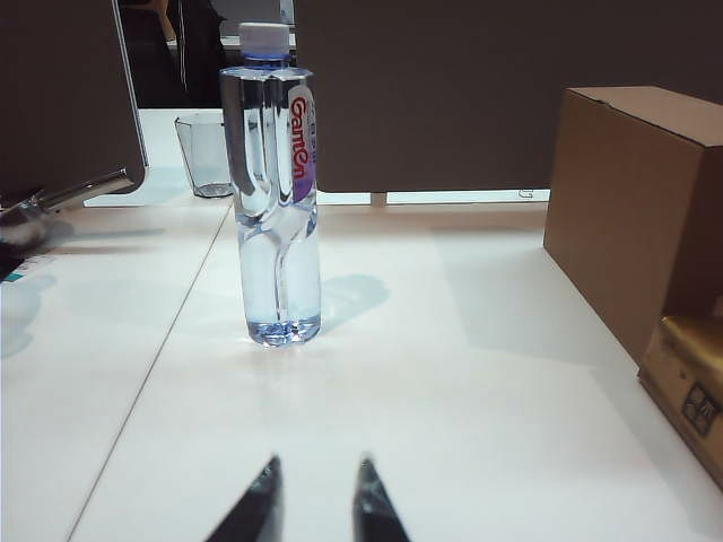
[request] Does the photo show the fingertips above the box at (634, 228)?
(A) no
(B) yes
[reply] (A)
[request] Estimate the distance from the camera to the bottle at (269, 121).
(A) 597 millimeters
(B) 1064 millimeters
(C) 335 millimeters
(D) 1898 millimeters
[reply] (C)
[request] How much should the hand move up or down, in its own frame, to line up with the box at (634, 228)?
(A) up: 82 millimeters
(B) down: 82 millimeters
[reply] (B)
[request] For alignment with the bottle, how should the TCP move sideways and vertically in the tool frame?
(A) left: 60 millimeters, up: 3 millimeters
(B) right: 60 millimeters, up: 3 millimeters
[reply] (A)
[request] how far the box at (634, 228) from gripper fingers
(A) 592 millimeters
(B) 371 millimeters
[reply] (B)
